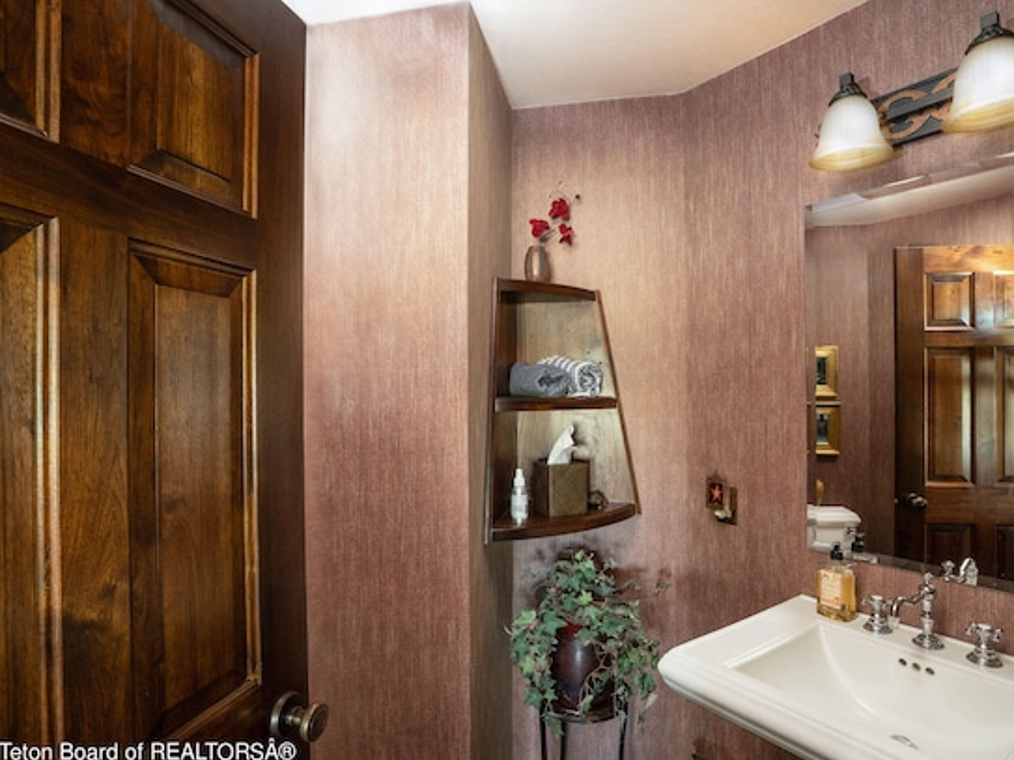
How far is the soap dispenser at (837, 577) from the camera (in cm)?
131.0
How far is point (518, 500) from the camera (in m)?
1.53
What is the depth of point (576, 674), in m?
1.52
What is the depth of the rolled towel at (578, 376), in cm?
162.1
